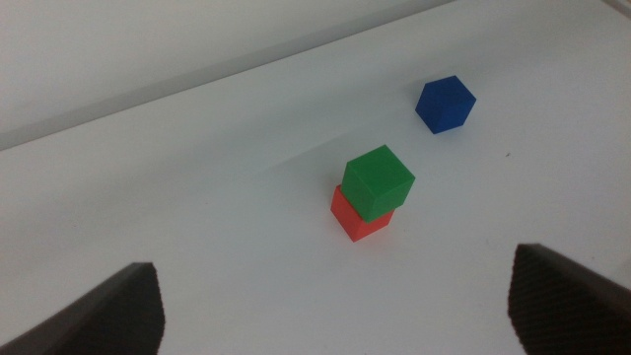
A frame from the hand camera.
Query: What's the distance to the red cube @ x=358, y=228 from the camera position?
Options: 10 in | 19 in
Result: 19 in
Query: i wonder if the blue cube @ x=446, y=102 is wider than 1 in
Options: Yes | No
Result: Yes
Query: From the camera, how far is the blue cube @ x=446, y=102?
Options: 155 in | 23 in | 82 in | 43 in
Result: 23 in
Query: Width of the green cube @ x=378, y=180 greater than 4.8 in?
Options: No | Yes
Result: No
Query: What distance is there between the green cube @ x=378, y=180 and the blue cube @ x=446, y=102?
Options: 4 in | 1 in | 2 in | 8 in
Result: 8 in
